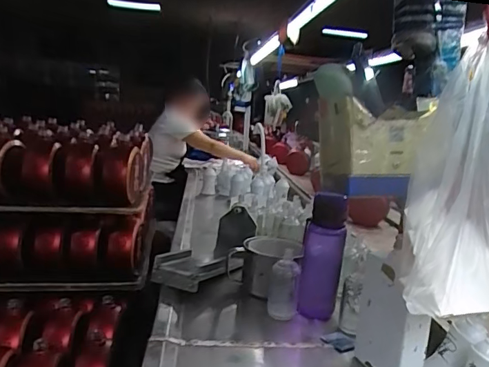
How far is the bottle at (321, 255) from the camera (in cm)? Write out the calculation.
Opposite edges: (331, 192), (312, 319)
Physical span ~ 23.7 cm
Span in the image = sqrt((331 - 312)**2 + (319 - 192)**2) = 128 px
Focal length ~ 450 px
Distance = focal length * physical span / span in the image = 450 * 23.7 / 128 = 83.3 cm
